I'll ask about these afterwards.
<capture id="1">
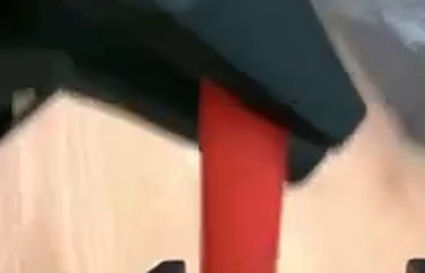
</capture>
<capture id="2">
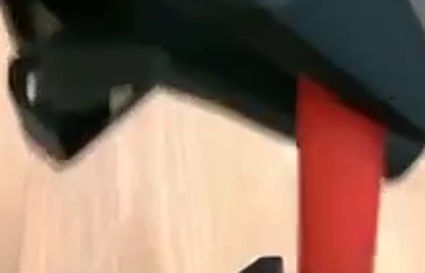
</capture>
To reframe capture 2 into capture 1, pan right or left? right
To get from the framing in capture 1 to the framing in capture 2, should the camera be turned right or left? left
